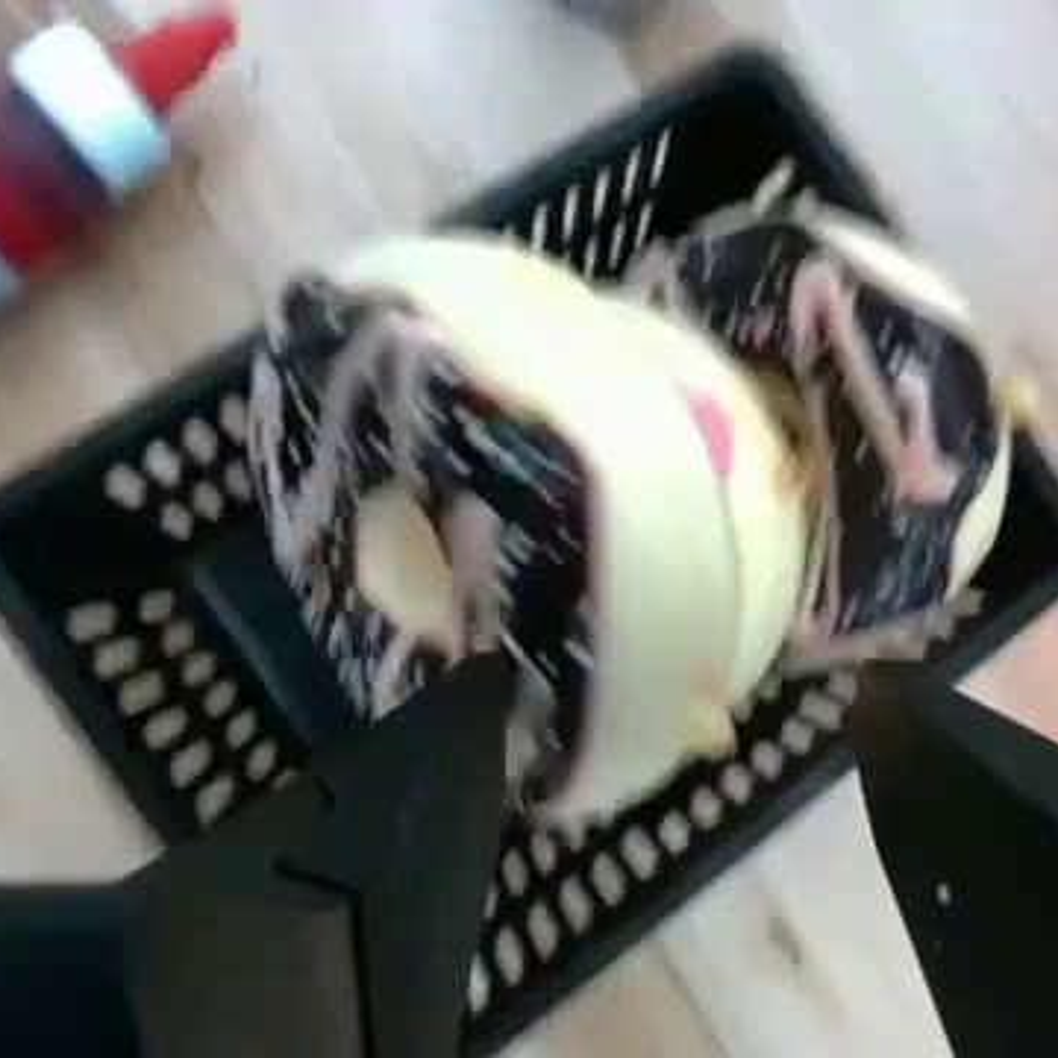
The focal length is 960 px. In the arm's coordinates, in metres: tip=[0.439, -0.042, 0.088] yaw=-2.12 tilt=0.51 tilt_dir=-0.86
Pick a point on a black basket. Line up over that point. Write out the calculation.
Black basket: at (113, 545)
Where the gripper would land: (652, 691)
Error right in the image ≈ -0.081 m
Error up in the image ≈ 0.023 m
Image right, in the arm's axes = (cos(yaw), sin(yaw)) = (cos(-2.12), sin(-2.12)) = (-0.522, -0.853)
Image up, in the arm's axes = (-sin(yaw), cos(yaw)) = (0.853, -0.522)
Move = error right · image right + error up · image up = -0.081 · (-0.522, -0.853) + 0.023 · (0.853, -0.522) = (0.062, 0.057) m
Goal = tip + move = (0.439, -0.042) + (0.062, 0.057) = (0.501, 0.015) m
Distance to move = √(0.062² + 0.057²) = 0.084 m
Lined up to begin with (within 0.02 m)? 0.084 ≥ 0.02, so no
